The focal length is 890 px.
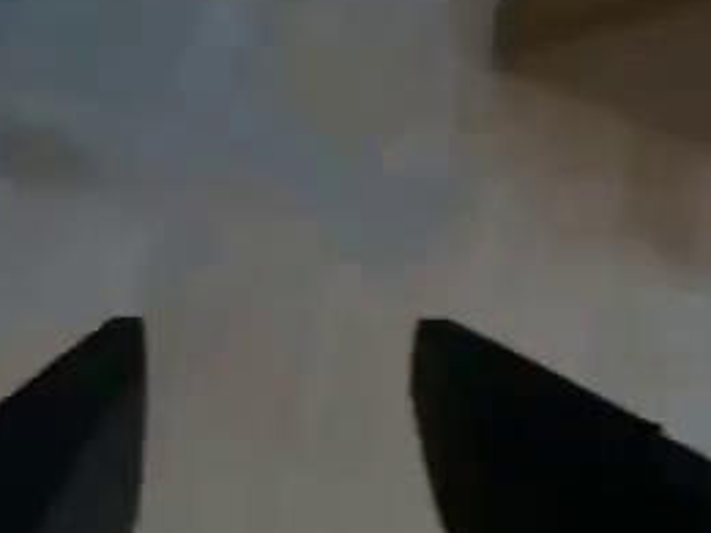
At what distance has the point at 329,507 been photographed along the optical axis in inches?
9.44

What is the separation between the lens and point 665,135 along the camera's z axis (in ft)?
0.929

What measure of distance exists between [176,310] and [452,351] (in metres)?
0.137

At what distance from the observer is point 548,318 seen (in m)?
0.267

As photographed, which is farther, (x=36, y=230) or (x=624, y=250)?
(x=624, y=250)

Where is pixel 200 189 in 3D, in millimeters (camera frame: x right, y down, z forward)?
(-40, -19, 223)

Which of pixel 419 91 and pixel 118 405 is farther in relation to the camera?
pixel 419 91

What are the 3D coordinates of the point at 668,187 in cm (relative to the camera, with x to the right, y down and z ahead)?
(9.1, -2.4, 28.4)

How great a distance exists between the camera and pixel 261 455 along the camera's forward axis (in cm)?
23.1

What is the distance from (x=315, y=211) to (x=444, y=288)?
0.140 ft

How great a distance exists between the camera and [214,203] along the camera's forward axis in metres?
0.225

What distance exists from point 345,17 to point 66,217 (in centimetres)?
9.2

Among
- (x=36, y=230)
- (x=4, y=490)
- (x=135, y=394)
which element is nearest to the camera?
(x=4, y=490)

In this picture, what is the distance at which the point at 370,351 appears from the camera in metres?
0.244

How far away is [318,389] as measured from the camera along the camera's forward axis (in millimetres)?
238

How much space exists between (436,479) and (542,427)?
0.021 meters

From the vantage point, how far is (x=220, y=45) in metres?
0.225

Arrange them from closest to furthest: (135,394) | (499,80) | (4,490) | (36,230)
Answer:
1. (4,490)
2. (135,394)
3. (36,230)
4. (499,80)

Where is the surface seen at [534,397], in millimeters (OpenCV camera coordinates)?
(15, 11, 84)

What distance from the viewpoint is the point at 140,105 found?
0.709ft

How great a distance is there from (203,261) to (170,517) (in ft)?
0.211

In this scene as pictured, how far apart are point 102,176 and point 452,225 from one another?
3.84 inches

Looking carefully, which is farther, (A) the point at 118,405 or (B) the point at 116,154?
(B) the point at 116,154
